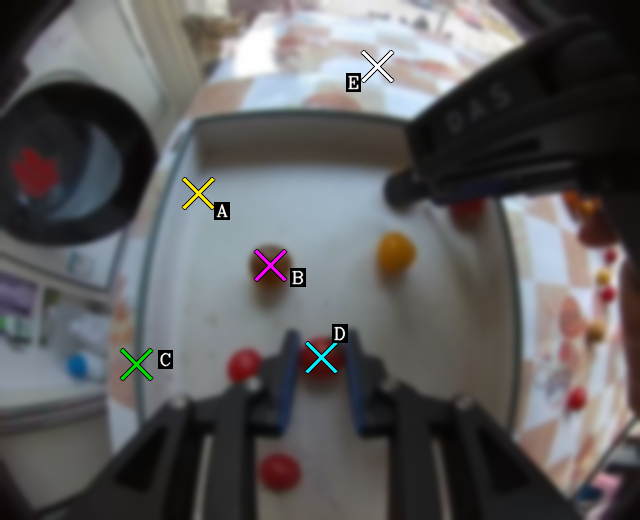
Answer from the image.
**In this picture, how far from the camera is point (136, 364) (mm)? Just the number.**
95

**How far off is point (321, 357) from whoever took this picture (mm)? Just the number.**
114

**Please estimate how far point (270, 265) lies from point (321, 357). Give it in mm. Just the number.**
51

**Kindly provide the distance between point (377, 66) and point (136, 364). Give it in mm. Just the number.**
343

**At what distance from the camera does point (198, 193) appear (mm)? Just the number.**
152

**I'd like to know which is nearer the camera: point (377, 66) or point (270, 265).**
point (270, 265)

